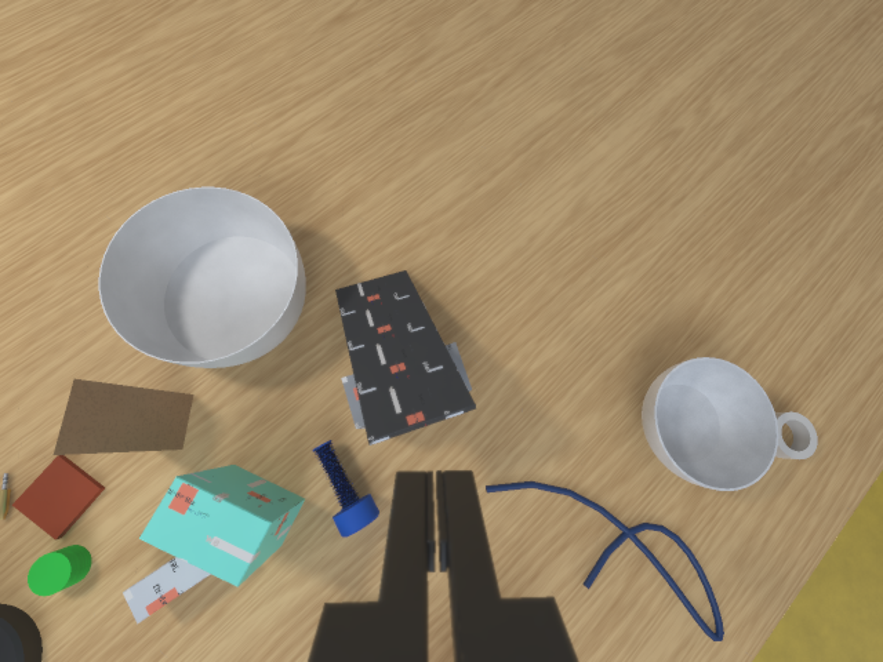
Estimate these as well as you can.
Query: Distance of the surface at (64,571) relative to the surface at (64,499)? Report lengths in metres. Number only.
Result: 0.06
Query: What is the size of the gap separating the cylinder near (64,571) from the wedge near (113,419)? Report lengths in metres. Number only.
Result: 0.09
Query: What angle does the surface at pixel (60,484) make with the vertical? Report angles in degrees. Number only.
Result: 90
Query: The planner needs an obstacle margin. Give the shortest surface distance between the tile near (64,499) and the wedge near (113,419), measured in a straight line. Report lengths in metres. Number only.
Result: 0.05
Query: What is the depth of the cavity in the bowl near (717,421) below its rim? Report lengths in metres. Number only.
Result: 0.05
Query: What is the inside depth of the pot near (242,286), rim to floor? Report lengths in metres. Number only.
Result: 0.07
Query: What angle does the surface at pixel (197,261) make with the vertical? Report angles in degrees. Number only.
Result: 90
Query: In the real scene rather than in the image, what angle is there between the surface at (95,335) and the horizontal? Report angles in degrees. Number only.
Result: 0
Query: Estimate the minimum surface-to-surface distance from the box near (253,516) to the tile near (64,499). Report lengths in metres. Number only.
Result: 0.09
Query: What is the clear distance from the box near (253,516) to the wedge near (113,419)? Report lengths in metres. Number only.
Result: 0.05
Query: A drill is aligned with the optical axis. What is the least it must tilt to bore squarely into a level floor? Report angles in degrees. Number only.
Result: 15
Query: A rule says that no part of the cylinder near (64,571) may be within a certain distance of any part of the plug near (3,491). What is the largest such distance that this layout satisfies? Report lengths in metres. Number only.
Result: 0.05
